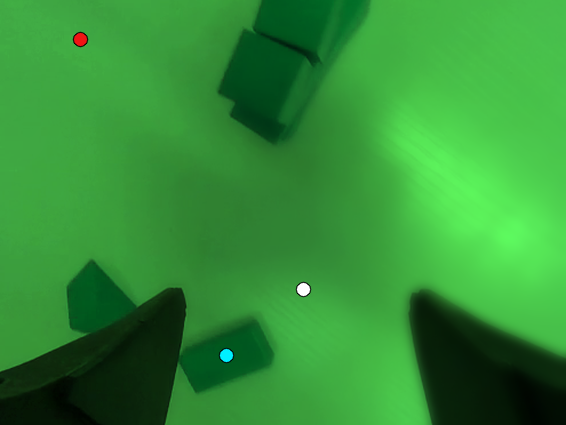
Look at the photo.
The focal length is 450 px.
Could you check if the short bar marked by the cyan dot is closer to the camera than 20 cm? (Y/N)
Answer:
N
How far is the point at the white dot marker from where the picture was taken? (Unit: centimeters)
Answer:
approx. 25.0 cm
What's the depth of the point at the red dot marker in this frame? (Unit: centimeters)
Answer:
approx. 24.7 cm
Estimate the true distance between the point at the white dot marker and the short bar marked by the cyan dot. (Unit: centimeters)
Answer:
approx. 5.7 cm
